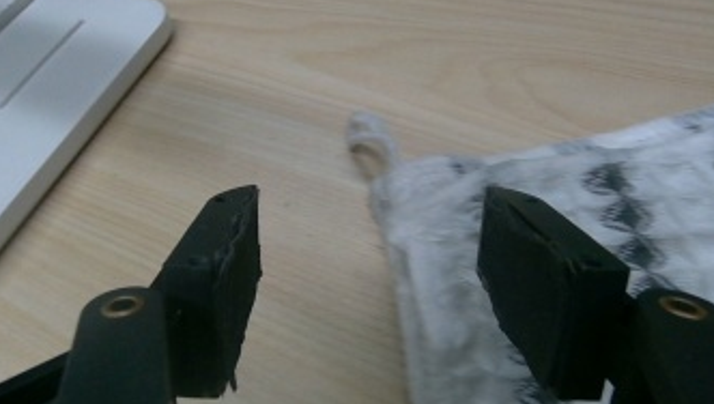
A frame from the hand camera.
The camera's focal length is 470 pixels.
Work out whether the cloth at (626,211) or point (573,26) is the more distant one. point (573,26)
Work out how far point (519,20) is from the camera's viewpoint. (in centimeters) 19 centimeters
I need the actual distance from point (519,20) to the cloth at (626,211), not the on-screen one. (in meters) 0.10 meters
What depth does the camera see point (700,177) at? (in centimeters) 13 centimeters
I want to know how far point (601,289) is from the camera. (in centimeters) 7 centimeters
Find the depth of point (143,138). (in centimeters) 18 centimeters
